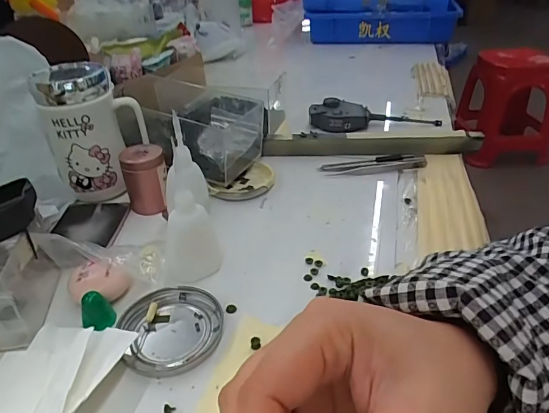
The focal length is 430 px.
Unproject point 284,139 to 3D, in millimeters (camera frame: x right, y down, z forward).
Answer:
(13, -87, 552)

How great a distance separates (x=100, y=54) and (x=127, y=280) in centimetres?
38.5

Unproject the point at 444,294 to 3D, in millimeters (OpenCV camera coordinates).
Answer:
(75, 39, 187)

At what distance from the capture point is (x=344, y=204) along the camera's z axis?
46.2 cm

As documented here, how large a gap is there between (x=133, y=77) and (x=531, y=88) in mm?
2025

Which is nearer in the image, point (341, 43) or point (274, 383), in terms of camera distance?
point (274, 383)

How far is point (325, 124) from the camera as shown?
617 millimetres

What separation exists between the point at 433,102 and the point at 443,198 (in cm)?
32.0

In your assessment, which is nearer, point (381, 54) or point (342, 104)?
point (342, 104)

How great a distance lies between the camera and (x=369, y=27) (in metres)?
1.021

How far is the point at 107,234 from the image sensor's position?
43.1 cm

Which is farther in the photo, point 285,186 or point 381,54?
point 381,54

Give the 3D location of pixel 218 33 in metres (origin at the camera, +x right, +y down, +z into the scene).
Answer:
(-0.124, -0.383, 0.946)

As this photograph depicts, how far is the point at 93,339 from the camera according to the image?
30.7cm

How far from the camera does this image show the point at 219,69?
40.06 inches

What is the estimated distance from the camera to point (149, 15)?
761 millimetres

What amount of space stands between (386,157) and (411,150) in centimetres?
4.1

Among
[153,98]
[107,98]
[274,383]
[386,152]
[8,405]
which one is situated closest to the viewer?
[274,383]

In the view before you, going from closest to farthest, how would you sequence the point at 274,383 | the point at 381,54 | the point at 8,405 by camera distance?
the point at 274,383 → the point at 8,405 → the point at 381,54

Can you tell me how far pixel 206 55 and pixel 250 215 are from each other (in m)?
0.685

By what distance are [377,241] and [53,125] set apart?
342 millimetres

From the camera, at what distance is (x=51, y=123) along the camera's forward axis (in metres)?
0.429

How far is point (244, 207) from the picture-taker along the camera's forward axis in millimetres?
461
